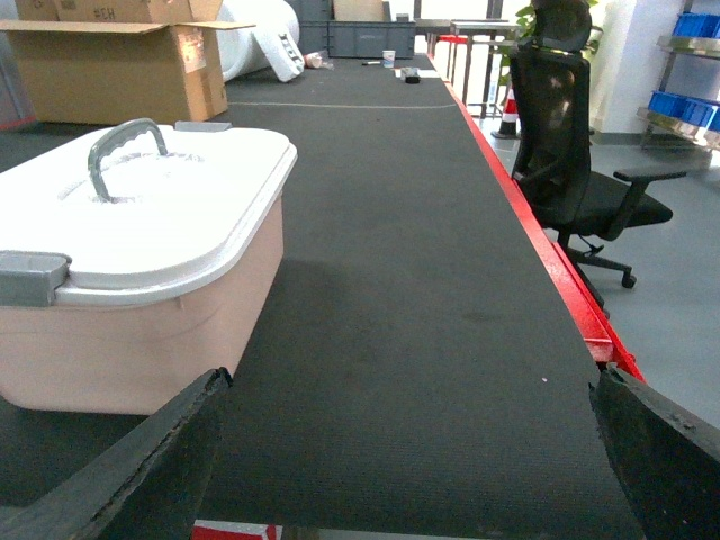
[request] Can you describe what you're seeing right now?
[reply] I see a long dark work surface with a lidded pinkish bin on the left, cardboard boxes and white rolled material behind it, and a black chair on the right.
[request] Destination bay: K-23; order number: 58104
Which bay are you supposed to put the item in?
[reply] Bay K-23
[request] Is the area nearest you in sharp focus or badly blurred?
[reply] In fairly sharp focus
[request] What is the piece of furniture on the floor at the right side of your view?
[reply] A black office chair
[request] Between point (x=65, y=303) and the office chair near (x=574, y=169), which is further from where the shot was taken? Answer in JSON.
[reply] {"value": "office chair near (x=574, y=169)"}
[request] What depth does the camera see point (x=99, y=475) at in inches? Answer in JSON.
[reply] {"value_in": 2.8}
